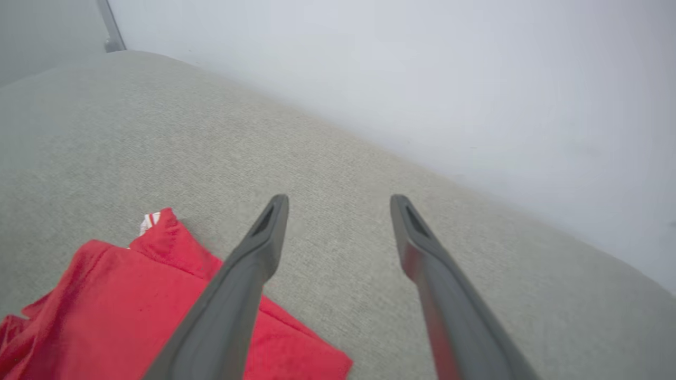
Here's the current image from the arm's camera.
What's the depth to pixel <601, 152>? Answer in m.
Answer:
0.401
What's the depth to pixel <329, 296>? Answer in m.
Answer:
0.236
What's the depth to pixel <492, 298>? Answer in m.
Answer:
0.262
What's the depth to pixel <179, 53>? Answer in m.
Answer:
0.717
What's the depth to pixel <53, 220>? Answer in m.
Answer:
0.243
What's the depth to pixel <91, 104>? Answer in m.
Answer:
0.370
